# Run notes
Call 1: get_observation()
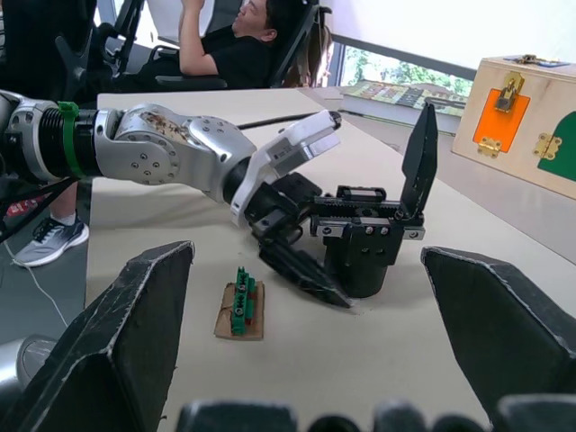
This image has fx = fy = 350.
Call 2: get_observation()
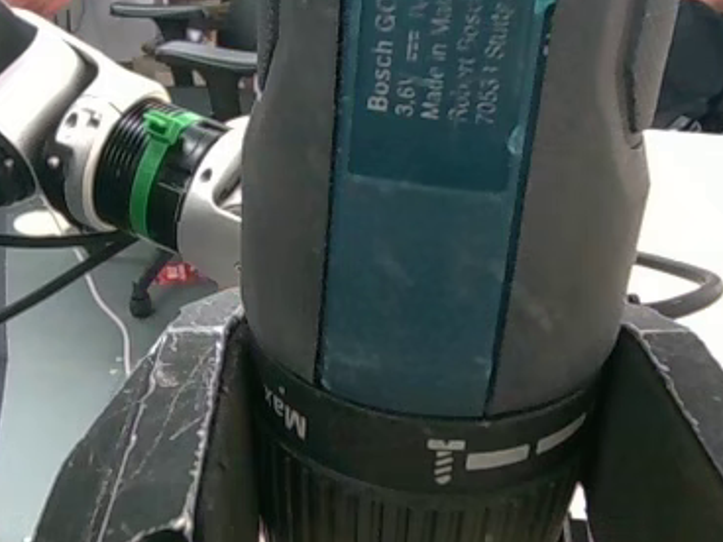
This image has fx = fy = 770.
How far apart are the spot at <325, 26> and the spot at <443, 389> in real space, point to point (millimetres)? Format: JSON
{"result_mm": 33}
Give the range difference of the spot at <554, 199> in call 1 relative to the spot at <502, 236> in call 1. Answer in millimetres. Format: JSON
{"result_mm": 72}
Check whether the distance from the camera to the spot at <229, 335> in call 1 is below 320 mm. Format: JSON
{"result": true}
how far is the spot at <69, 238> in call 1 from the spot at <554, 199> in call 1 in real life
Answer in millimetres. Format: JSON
{"result_mm": 1465}
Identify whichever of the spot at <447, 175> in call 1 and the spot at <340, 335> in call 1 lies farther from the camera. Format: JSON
{"result": "spot at <447, 175> in call 1"}
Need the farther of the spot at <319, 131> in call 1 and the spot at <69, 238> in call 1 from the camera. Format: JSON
{"result": "spot at <69, 238> in call 1"}
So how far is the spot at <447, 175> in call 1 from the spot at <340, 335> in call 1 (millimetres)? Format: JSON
{"result_mm": 304}
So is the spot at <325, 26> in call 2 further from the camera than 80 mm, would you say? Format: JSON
{"result": false}
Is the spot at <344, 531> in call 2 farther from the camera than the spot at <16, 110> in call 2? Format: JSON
{"result": false}
